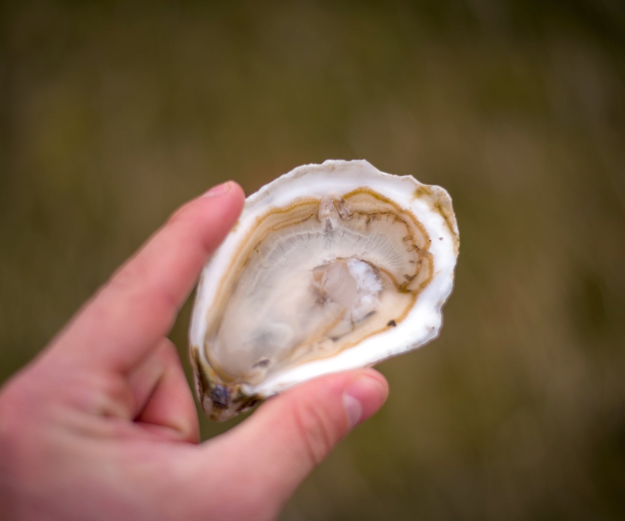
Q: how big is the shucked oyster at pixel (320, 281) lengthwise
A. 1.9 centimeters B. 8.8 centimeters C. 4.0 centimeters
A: B
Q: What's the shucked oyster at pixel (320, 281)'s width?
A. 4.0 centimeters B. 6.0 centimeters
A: B
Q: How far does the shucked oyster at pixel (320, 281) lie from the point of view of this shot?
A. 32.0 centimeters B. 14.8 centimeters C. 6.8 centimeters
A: B
